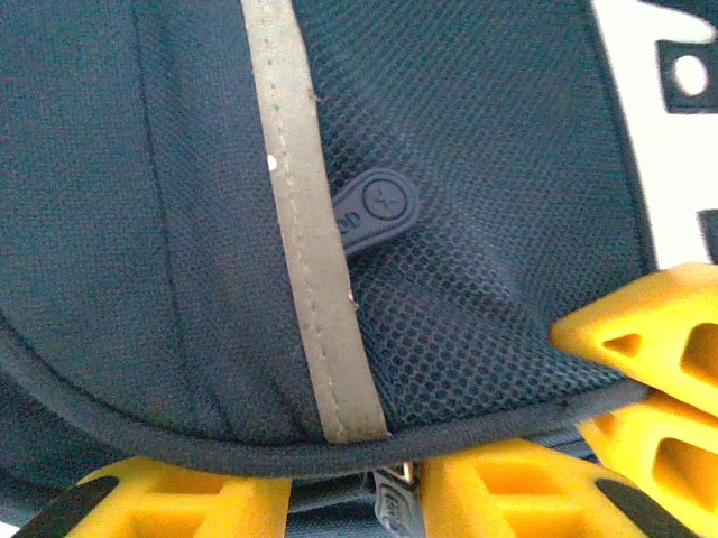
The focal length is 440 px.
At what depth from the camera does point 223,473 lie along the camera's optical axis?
0.210 feet

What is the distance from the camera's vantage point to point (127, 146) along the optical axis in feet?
0.253

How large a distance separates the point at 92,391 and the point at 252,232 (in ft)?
0.116

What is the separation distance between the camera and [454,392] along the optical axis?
0.235ft

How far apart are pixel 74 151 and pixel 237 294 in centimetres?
3.8

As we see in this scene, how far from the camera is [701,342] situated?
77 mm

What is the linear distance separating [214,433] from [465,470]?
39mm

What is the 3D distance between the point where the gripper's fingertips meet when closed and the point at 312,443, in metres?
0.029

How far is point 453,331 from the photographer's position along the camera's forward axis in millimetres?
76

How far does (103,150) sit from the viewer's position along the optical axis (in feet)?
0.251

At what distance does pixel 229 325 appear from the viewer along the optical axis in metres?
0.073

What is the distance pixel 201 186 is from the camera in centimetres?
7.7

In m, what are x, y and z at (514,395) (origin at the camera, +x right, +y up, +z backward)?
(0.027, -0.020, -0.073)

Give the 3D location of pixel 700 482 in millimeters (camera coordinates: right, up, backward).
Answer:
(63, -38, -79)

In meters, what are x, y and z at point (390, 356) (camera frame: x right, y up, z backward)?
(0.006, -0.014, -0.072)

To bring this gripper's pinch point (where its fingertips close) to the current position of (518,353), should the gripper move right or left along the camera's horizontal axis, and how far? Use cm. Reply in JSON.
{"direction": "right", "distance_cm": 2.9}

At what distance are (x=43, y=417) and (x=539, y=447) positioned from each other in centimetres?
8.9

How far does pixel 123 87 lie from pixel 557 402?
94 millimetres

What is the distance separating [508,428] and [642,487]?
1.40 inches

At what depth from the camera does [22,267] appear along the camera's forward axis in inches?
2.82

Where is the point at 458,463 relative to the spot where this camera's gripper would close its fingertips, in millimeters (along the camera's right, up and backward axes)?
(16, 5, 25)
